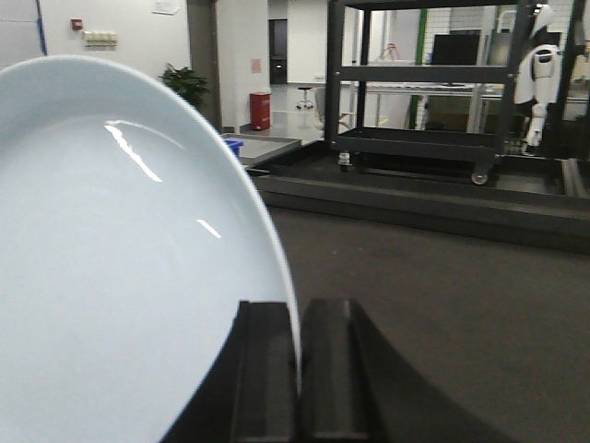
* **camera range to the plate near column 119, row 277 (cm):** 15.8
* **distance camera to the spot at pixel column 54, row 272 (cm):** 16.5
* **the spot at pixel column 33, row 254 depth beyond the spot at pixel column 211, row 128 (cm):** 2.5
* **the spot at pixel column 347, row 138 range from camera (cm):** 174.6
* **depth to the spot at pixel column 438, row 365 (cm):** 63.5
